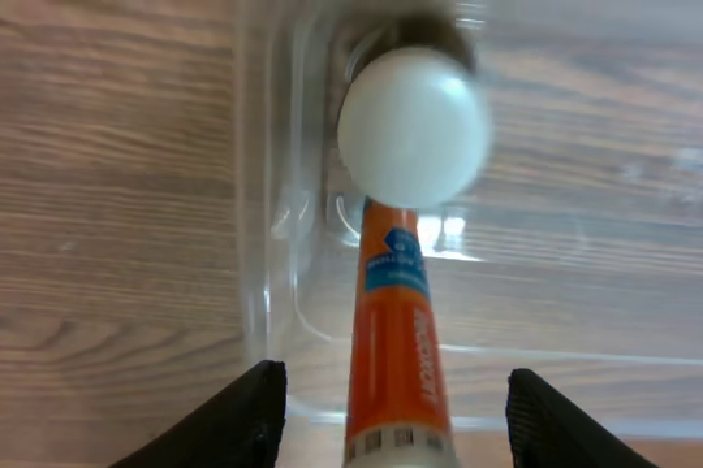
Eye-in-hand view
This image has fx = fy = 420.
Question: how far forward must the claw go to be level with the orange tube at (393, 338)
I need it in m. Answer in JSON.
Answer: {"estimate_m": 0.025}

